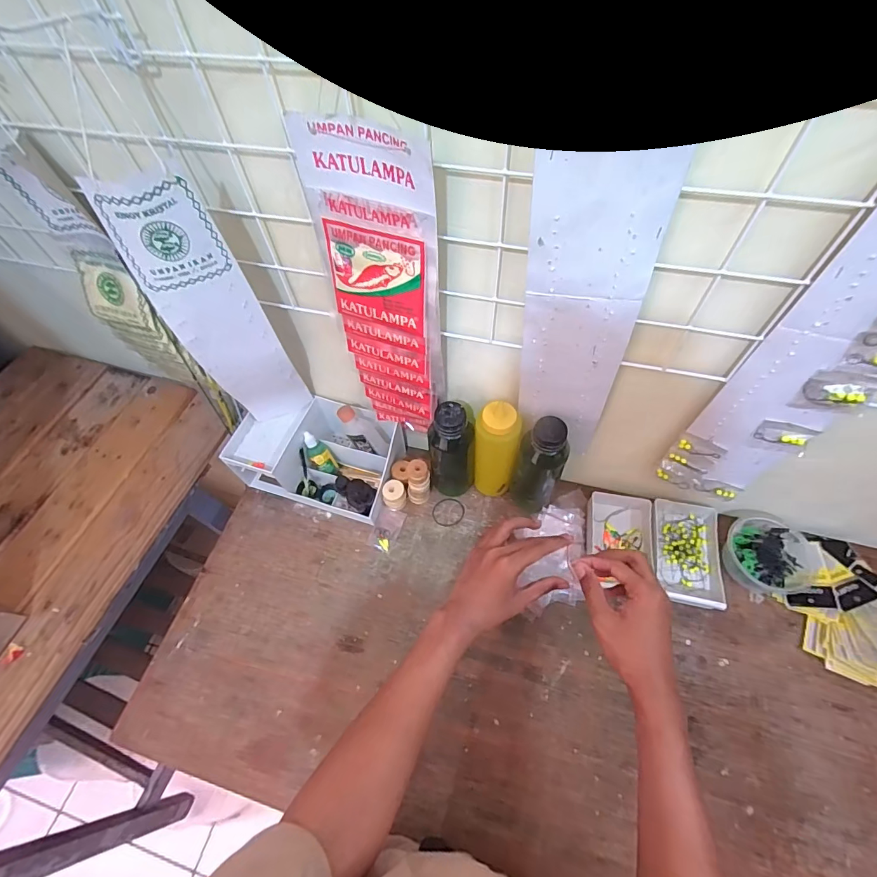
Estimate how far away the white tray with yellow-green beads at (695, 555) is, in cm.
61.0
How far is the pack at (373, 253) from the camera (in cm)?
47.1
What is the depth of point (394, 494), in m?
0.65
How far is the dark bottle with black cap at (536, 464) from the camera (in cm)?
60.0
